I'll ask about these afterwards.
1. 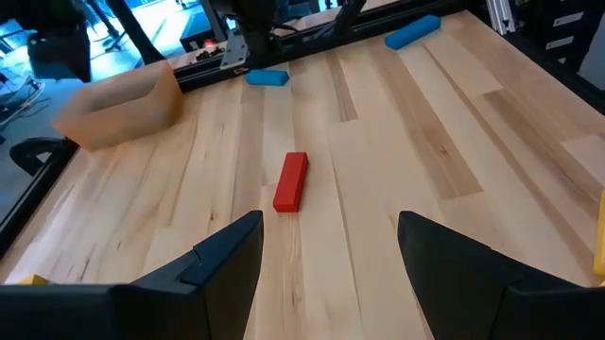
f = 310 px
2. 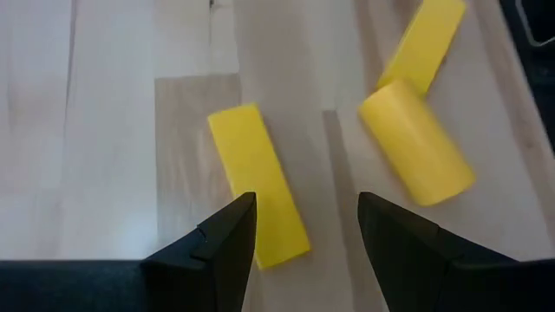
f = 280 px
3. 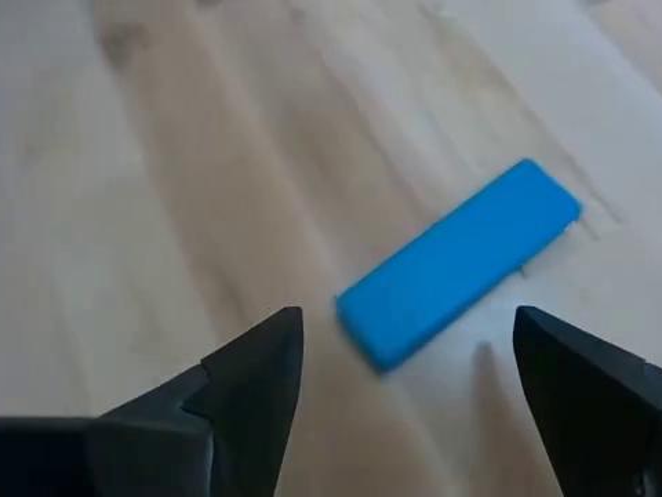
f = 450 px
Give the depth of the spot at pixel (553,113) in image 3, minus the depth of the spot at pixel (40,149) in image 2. 0.020 m
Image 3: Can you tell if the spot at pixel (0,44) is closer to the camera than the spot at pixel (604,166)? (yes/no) no
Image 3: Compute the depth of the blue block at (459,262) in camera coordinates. 0.125 m
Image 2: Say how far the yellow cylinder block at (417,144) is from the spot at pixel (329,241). 0.063 m
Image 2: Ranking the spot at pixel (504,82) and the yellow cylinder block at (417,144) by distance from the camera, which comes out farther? the spot at pixel (504,82)
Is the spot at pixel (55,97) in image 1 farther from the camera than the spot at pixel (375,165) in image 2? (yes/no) yes
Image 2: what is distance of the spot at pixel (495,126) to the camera 0.170 m
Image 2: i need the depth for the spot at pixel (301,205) 0.143 m
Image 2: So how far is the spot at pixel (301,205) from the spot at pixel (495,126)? 0.131 m
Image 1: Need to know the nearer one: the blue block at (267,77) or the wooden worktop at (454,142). the wooden worktop
